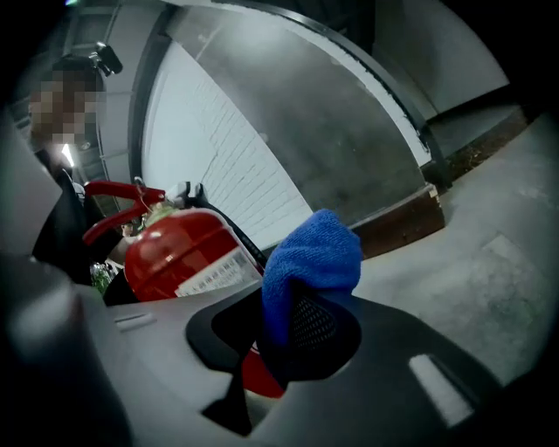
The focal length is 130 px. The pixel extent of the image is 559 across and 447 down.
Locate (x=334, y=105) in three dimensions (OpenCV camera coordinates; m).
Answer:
(0.165, -0.338, 0.303)

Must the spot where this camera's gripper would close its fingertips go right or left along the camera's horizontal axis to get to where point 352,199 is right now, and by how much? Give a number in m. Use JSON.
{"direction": "right", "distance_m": 0.248}

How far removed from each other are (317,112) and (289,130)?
0.359 feet

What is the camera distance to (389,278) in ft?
0.976

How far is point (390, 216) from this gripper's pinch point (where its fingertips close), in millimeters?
430

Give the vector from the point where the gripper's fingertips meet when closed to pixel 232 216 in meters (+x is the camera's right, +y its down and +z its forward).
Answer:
(-0.387, -0.076, 0.994)

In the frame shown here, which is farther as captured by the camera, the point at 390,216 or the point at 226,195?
the point at 226,195

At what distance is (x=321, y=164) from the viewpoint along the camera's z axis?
0.399 m

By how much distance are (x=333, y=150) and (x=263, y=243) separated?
2.768 feet

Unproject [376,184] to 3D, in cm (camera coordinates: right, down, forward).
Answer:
(29.7, -10.4, 34.2)

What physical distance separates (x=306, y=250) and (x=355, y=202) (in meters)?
0.397

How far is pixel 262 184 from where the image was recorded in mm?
829

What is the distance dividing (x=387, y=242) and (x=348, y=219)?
16.0cm

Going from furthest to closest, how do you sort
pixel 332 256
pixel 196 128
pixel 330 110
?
1. pixel 196 128
2. pixel 330 110
3. pixel 332 256

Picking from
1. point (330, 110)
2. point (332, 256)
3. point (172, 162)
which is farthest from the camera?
point (172, 162)

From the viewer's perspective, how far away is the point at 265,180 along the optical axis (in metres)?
0.802

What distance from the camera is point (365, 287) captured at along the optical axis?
0.335m

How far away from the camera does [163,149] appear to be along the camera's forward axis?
1311 millimetres

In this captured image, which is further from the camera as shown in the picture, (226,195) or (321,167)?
(226,195)

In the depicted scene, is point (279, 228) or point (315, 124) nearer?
point (315, 124)

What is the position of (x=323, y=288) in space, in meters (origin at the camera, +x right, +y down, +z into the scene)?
(0.030, 0.046, 0.078)

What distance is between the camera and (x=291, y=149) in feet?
1.396

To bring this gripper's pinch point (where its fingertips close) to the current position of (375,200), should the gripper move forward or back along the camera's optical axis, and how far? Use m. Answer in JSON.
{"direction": "forward", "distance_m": 0.254}

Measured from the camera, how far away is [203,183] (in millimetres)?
1127

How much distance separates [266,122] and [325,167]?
27.0 centimetres

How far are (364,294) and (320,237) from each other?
384 mm

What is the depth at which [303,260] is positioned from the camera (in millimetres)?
80
